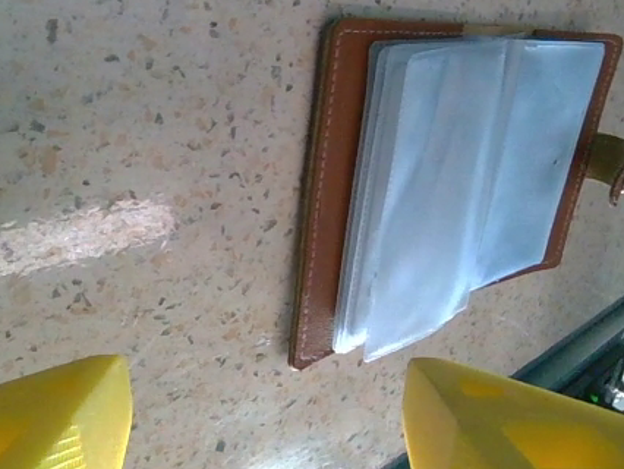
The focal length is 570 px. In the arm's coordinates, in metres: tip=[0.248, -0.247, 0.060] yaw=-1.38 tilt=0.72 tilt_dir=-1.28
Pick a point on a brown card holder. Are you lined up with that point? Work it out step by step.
Brown card holder: at (604, 154)
Spot straight below the gripper: (121, 260)
Error right in the image ≈ 0.206 m
Error up in the image ≈ -0.018 m (measured parallel to the ground, though from here the point appears above the landing spot)
Image right, in the arm's axes = (cos(yaw), sin(yaw)) = (cos(-1.38), sin(-1.38)) = (0.190, -0.982)
Image up, in the arm's axes = (-sin(yaw), cos(yaw)) = (0.982, 0.190)
Move = error right × image right + error up × image up = 0.206 × (0.190, -0.982) + (-0.018) × (0.982, 0.190) = (0.021, -0.206) m
Target = tip + move = (0.248, -0.247) + (0.021, -0.206) = (0.269, -0.453) m
Length of the move = √(0.021² + (-0.206)²) = 0.207 m
Lined up (within 0.02 m)? 0.207 ≥ 0.02, so no
